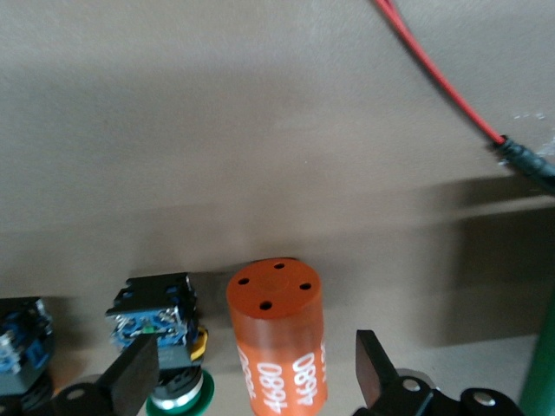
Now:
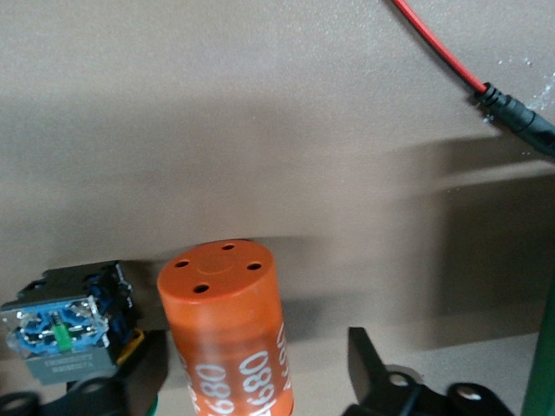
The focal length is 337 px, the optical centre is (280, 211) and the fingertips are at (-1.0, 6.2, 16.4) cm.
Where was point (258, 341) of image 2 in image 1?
[307, 346]
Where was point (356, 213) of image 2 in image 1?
[387, 237]
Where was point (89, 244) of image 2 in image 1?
[162, 259]
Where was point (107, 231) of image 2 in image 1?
[176, 250]
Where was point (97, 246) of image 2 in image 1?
[168, 261]
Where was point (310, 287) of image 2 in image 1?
[344, 296]
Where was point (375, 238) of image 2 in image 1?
[401, 258]
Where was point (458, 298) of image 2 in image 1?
[468, 306]
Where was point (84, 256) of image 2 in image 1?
[158, 268]
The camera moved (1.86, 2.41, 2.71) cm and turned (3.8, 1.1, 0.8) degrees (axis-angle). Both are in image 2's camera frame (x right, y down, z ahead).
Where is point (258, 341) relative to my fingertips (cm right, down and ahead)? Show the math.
In image 1: (307, 346)
Lens distortion: small
Without the rotation = (307, 346) rotated by (-3.8, -1.1, -0.8) degrees = (303, 372)
Shift in x = 303 − 258 = 45 px
Pixels from centre = 303 − 280 = 23 px
Depth = (focal length × move right − pixels from centre × move ahead) / shift = (337 × 1.86 − 23 × 2.71) / 45 = (626.82 − 62.33) / 45 = 564.49 / 45 = 12.5 cm
Right of the camera = (x − centre x) × depth / focal length = (258 − 280) × 12.5 / 337 = -0.8 cm
Down from the camera = (y − centre y) × depth / focal length = (341 − 211) × 12.5 / 337 = 4.8 cm
From the fingertips = (right, down, depth) − fingertips = (-0.8, 4.8, 12.5) − (-1.0, 6.2, 16.4) = (0.2, -1.4, -3.9) cm
Would closing now pinch that exact spot? maybe
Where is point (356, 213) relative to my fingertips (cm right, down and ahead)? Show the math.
In image 1: (387, 237)
Lens distortion: small
Without the rotation = (387, 237) rotated by (-3.8, -1.1, -0.8) degrees = (381, 258)
Shift in y = 258 − 213 = 45 px
Pixels from centre = 258 − 211 = 47 px
Depth = (focal length × move down − pixels from centre × move ahead) / shift = (337 × 2.41 − 47 × 2.71) / 45 = (812.17 − 127.37) / 45 = 684.8 / 45 = 15.2 cm
Right of the camera = (x − centre x) × depth / focal length = (356 − 280) × 15.2 / 337 = 3.4 cm
Down from the camera = (y − centre y) × depth / focal length = (213 − 211) × 15.2 / 337 = 0.1 cm
From the fingertips = (right, down, depth) − fingertips = (3.4, 0.1, 15.2) − (-1.0, 6.2, 16.4) = (4.4, -6.1, -1.2) cm
Would closing now pinch that exact spot? no
